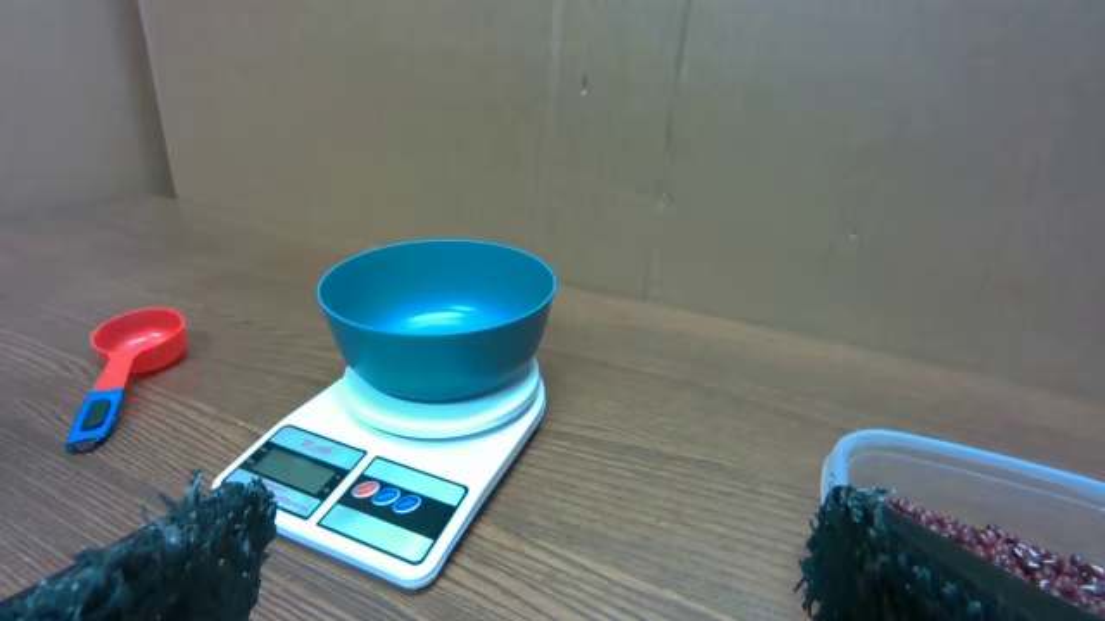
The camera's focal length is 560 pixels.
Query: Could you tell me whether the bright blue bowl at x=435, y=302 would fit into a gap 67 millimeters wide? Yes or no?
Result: No
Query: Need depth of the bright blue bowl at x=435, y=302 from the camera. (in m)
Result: 0.478
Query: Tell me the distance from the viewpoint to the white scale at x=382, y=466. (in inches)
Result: 13.5
